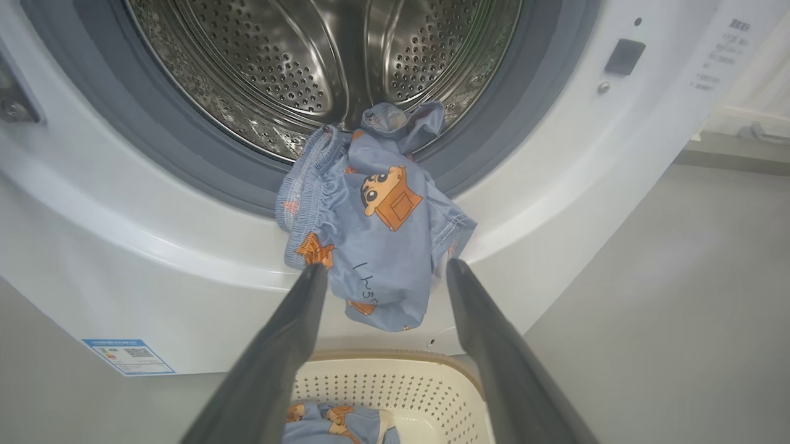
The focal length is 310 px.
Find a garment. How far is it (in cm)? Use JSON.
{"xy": [368, 217], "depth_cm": 22.0}
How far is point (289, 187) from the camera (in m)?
0.250
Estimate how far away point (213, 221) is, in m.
0.250
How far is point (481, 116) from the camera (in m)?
0.247
